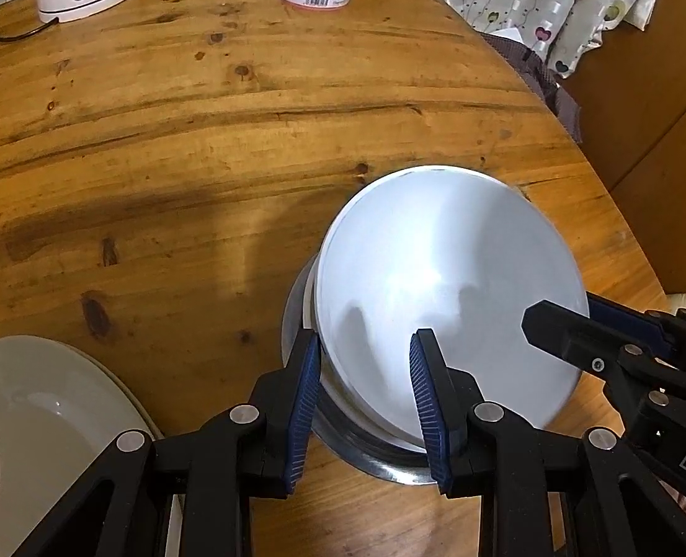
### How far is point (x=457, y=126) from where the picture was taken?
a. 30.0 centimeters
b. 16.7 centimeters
a.

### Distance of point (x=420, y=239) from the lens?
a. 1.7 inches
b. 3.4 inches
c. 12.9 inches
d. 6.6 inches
d.

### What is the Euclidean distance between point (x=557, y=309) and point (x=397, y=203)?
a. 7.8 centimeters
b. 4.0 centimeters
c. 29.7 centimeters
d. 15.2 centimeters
a.

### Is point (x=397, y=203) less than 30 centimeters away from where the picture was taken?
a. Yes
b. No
a.

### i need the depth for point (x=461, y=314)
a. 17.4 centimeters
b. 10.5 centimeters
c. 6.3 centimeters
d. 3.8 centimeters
a.

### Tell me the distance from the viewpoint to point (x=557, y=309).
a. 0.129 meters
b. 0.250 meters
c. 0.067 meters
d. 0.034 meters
a.

